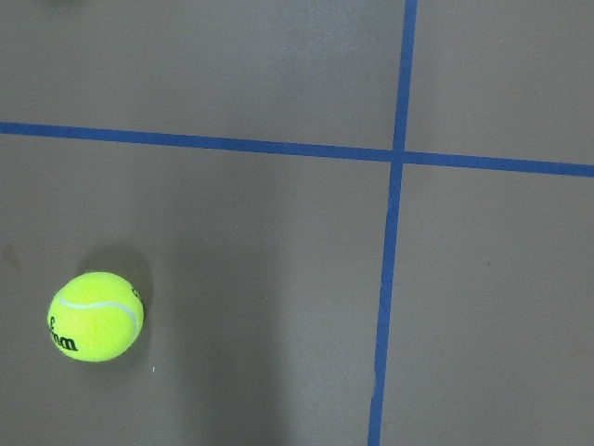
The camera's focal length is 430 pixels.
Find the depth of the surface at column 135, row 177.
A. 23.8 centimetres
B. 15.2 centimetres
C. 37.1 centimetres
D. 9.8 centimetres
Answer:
C. 37.1 centimetres
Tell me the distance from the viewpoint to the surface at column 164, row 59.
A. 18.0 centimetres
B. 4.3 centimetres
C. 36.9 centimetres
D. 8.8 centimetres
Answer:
C. 36.9 centimetres
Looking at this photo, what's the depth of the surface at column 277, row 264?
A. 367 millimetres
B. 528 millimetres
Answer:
A. 367 millimetres
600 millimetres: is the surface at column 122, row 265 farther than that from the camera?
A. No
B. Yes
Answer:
A. No
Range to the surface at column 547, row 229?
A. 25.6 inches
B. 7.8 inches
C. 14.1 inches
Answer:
C. 14.1 inches
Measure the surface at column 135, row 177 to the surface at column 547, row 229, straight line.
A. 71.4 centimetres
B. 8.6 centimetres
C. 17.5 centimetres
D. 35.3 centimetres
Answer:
D. 35.3 centimetres
